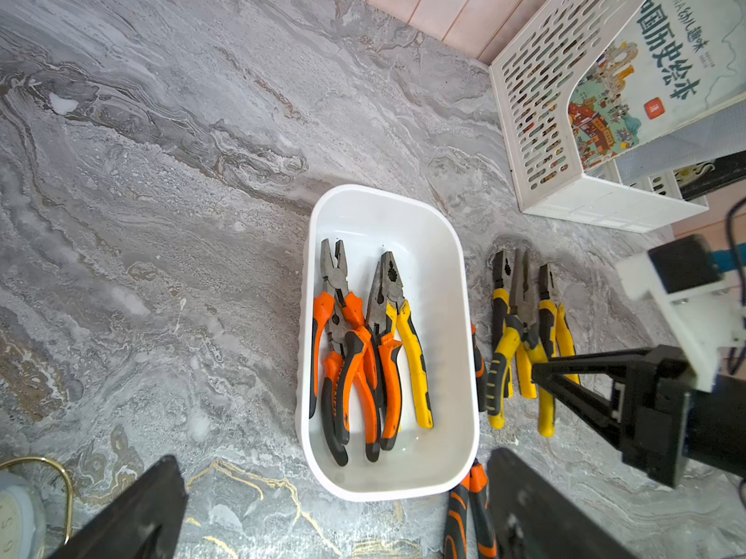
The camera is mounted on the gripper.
fingertip distance (the white storage box near column 378, row 222)	26.9 centimeters.
